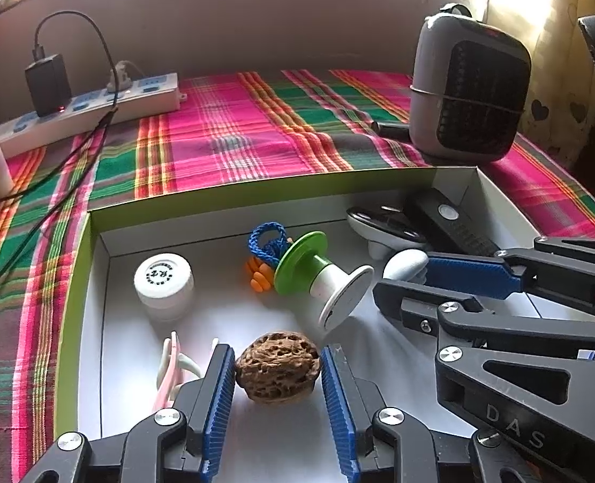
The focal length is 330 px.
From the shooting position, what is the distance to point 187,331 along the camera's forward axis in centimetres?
13.7

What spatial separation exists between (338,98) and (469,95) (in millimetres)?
174

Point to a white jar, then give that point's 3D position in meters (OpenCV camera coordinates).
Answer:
(164, 278), at (-0.058, 0.015, 0.134)

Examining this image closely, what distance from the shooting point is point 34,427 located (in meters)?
0.093

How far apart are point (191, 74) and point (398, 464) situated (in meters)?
0.544

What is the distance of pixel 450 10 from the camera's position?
226mm

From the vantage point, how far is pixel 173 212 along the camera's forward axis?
0.518ft

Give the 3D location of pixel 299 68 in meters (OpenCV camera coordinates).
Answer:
(0.007, -0.295, 0.507)

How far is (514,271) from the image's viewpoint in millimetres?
122

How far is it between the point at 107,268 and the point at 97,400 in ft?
0.245

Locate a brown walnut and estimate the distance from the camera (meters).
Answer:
(278, 375), 0.099 meters

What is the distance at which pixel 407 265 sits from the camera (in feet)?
0.484

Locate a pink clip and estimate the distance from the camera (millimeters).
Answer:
(171, 372), 108 millimeters

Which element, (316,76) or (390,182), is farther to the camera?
(316,76)

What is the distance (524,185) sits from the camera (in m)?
0.270

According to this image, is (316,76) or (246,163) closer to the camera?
(246,163)

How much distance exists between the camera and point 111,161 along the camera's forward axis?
23.8cm

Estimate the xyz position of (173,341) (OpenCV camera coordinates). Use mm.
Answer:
(-48, 38, 116)

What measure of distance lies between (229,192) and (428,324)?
110mm

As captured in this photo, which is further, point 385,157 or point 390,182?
point 385,157

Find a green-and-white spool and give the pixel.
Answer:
(321, 275)
